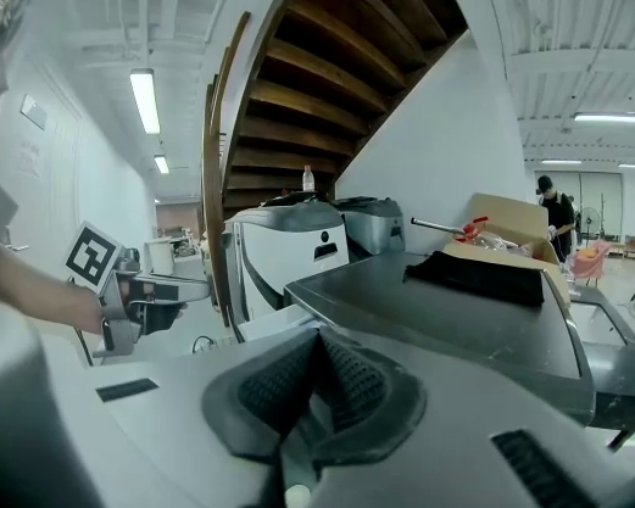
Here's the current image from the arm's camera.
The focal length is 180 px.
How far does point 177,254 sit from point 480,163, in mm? 6547mm.
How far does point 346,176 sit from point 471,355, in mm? 1957mm.
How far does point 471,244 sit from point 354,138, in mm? 1466mm.
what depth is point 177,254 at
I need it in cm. 472.2cm.
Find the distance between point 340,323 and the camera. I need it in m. 0.300m.
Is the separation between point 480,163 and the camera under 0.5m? No.
